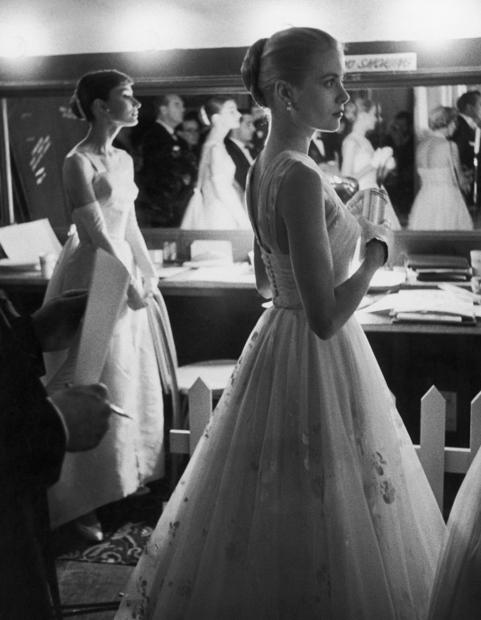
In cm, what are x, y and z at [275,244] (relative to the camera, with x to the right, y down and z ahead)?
(6, -10, 115)

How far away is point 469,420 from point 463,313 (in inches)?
17.2

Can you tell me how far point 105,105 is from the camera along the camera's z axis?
145cm

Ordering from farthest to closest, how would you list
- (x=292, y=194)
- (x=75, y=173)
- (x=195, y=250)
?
(x=195, y=250), (x=75, y=173), (x=292, y=194)

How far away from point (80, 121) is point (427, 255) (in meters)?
1.24

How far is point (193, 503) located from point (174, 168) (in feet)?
5.09

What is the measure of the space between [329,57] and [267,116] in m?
1.32

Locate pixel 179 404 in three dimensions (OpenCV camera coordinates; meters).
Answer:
(-0.17, 0.27, 2.07)

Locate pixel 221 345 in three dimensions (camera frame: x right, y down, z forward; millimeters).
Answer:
(-63, 118, 2381)

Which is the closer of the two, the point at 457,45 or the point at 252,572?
the point at 252,572

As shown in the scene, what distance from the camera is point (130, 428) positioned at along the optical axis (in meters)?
1.86

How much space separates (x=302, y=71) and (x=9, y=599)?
0.82 m

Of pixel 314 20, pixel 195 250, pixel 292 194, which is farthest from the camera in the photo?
pixel 195 250

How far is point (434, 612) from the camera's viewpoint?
1.09 meters

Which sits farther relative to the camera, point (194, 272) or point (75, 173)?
point (194, 272)

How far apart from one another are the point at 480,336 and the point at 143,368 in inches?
36.7

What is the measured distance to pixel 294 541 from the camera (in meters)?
1.13

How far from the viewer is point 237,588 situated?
1146 millimetres

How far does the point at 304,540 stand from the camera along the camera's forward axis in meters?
1.12

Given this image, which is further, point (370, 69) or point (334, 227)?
point (370, 69)

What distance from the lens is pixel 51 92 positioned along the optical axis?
246cm

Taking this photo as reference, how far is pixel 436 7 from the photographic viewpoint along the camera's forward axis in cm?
207

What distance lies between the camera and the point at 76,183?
52.7 inches
